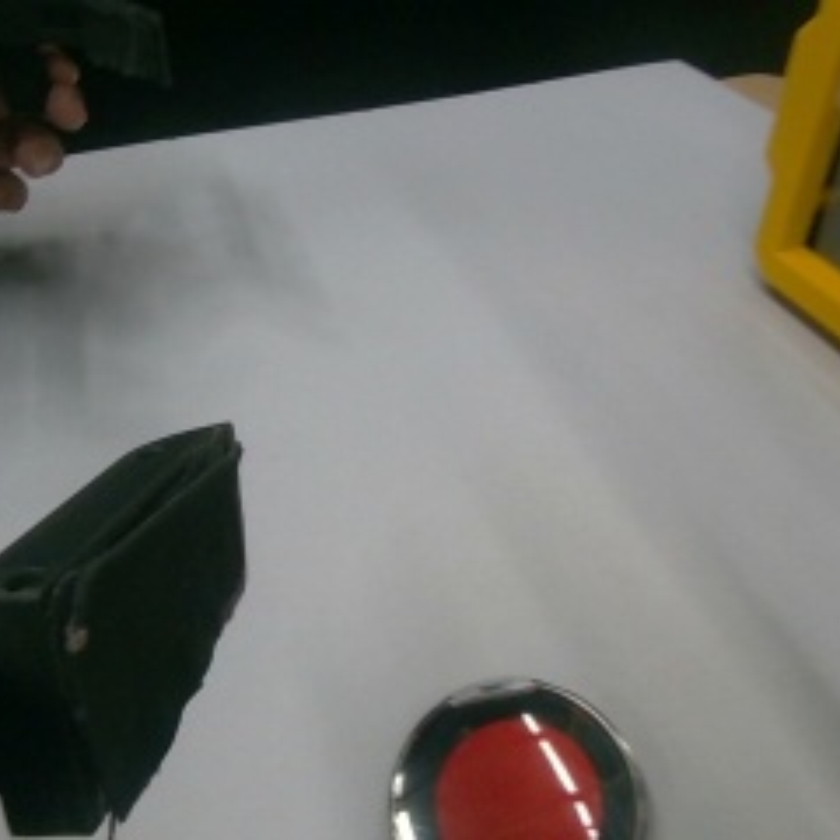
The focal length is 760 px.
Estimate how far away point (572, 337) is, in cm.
32.9
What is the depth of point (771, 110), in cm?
51.8
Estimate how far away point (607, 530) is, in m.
0.253
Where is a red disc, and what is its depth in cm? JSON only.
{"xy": [516, 782], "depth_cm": 18.6}
